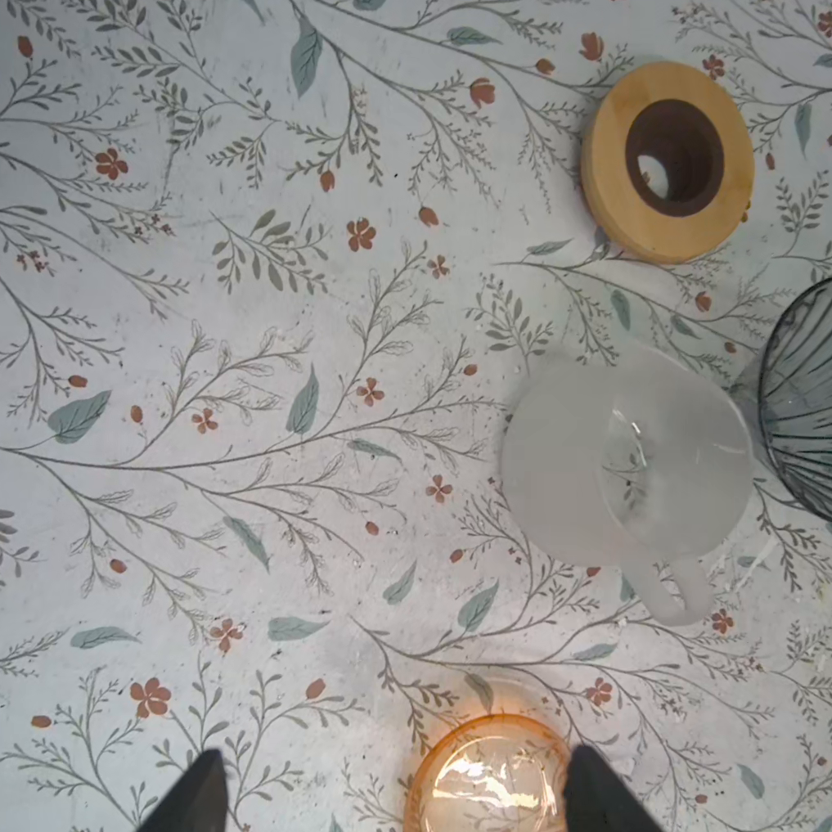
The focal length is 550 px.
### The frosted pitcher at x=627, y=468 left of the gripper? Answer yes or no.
no

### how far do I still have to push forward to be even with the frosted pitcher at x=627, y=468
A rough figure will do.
approximately 23 cm

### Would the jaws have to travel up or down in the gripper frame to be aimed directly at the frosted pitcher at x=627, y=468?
down

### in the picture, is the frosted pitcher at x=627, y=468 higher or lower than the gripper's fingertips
higher

